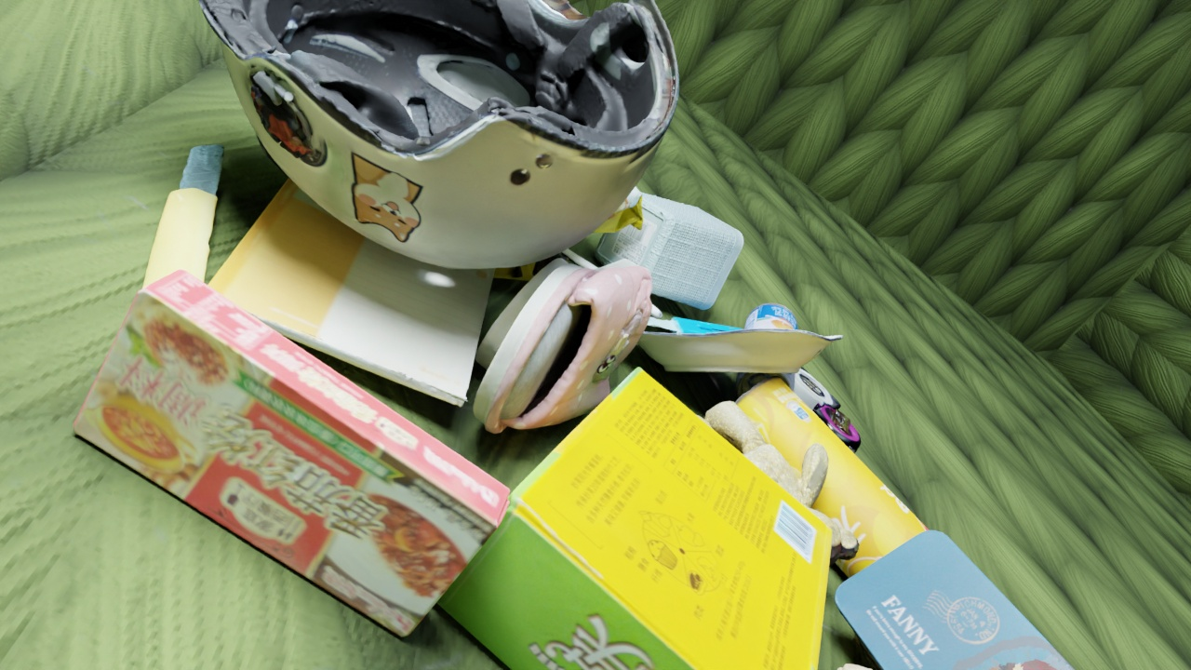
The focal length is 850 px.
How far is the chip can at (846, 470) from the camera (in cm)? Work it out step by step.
Edges: (772, 377), (884, 556)
Real size across the view ≈ 16.0 cm
Size in the image = sqrt((884 - 772)^2 + (556 - 377)^2) = 211 px
Distance = focal length * real size / size in the image = 850 * 16.0 / 211 = 64.5 cm
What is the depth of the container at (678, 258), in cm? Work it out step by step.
Edges: (601, 235), (718, 295)
Real size across the view ≈ 13.2 cm
Size in the image = sqrt((718 - 601)^2 + (295 - 235)^2) = 131 px
Distance = focal length * real size / size in the image = 850 * 13.2 / 131 = 85.6 cm
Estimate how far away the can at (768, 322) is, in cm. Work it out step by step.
Edges: (788, 308), (737, 391)
Real size across the view ≈ 9.4 cm
Size in the image = sqrt((788 - 737)^2 + (391 - 308)^2) = 97 px
Distance = focal length * real size / size in the image = 850 * 9.4 / 97 = 82.4 cm
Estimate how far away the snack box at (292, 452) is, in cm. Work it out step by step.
Edges: (113, 340), (462, 571)
Real size across the view ≈ 16.1 cm
Size in the image = sqrt((462 - 113)^2 + (571 - 340)^2) = 419 px
Distance = focal length * real size / size in the image = 850 * 16.1 / 419 = 32.7 cm
